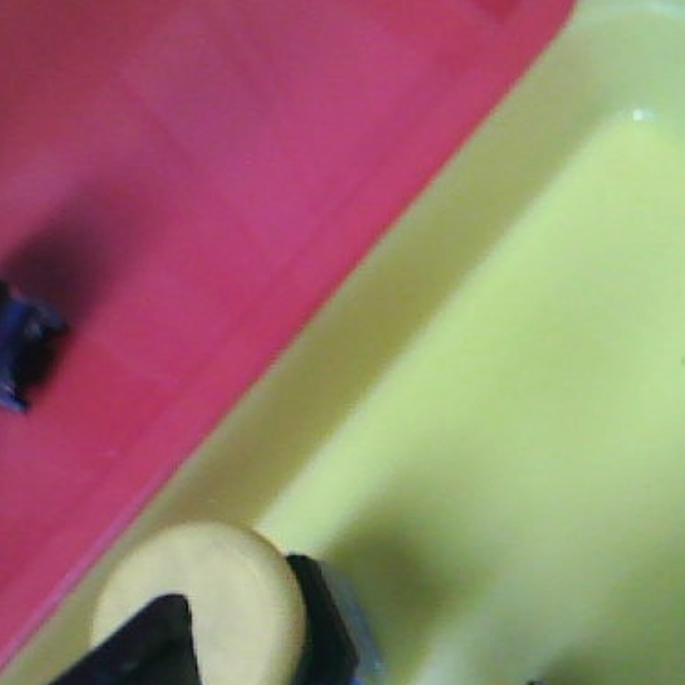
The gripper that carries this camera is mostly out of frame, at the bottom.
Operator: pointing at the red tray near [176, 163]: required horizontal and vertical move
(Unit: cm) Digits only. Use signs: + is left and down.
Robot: +8.7, -4.4
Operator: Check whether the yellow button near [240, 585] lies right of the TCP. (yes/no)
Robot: no
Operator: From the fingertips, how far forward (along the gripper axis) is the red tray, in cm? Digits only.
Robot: 19.2
